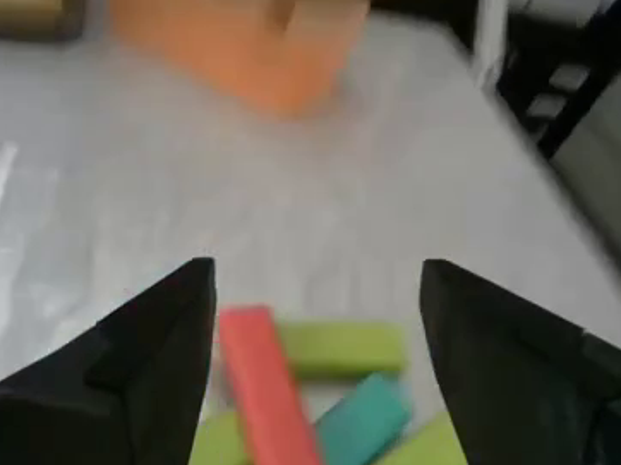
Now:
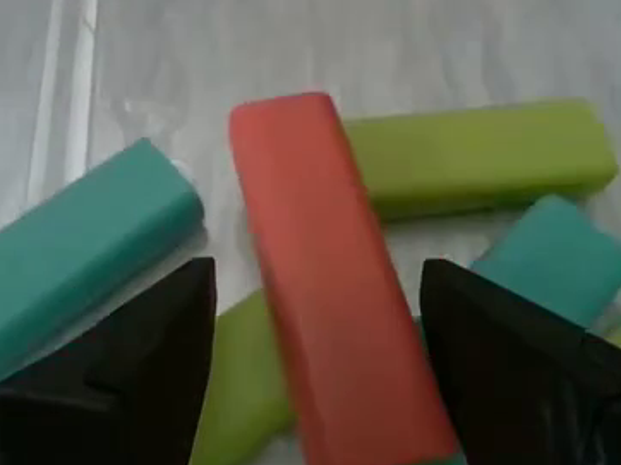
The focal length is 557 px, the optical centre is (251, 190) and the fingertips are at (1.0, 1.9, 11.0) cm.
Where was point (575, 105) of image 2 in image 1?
[388, 324]
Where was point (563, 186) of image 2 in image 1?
[381, 368]
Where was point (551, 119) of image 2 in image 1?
[376, 330]
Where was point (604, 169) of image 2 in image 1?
[400, 361]
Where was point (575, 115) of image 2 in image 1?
[388, 330]
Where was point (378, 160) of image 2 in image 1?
[292, 343]
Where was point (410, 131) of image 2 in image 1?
[308, 330]
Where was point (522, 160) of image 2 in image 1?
[361, 352]
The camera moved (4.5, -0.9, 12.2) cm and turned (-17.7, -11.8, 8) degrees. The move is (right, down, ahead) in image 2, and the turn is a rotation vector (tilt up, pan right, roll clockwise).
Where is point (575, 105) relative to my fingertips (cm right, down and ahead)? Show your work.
Same point in image 1: (388, 324)
Lens distortion: too large to triangulate
Depth by eye: about 14.3 cm
Right of the camera = (x - centre x) * depth / focal length = (575 - 251) * 14.3 / 557 = 8.3 cm
Down from the camera = (y - centre y) * depth / focal length = (105 - 190) * 14.3 / 557 = -2.2 cm
Offset = (right, down, depth) - fingertips = (8.3, -2.2, 14.3) - (1.0, 1.9, 11.0) = (7.3, -4.1, 3.3) cm
Between the fingers? no
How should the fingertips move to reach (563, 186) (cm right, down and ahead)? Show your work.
Same point in image 1: (381, 368)
Lens distortion: too large to triangulate
Depth by eye: about 13.2 cm
Right of the camera = (x - centre x) * depth / focal length = (563 - 251) * 13.2 / 557 = 7.4 cm
Down from the camera = (y - centre y) * depth / focal length = (186 - 190) * 13.2 / 557 = -0.1 cm
Offset = (right, down, depth) - fingertips = (7.4, -0.1, 13.2) - (1.0, 1.9, 11.0) = (6.4, -2.0, 2.2) cm
Between the fingers? no
